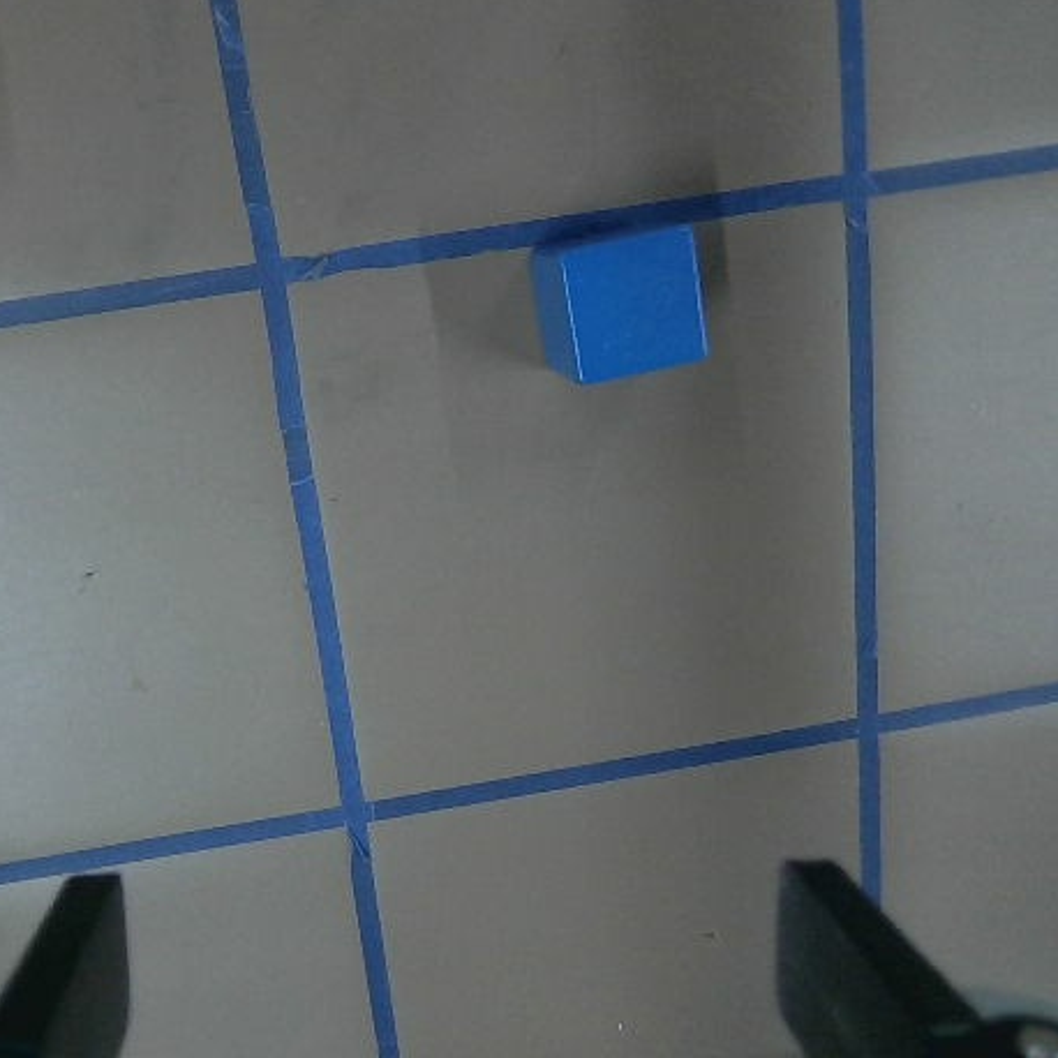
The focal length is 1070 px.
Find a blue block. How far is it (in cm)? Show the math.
Position in the image: (620, 301)
Endpoints: (538, 317), (701, 296)
Size in pixels = √((701 - 538)² + (317 - 296)²) = 164 px
Physical size ≈ 6.1 cm
Depth = focal length × physical size / size in pixels = 1070 × 6.1 / 164 = 39.8 cm
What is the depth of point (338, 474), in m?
0.439
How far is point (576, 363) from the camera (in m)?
0.389
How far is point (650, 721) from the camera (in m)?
0.477
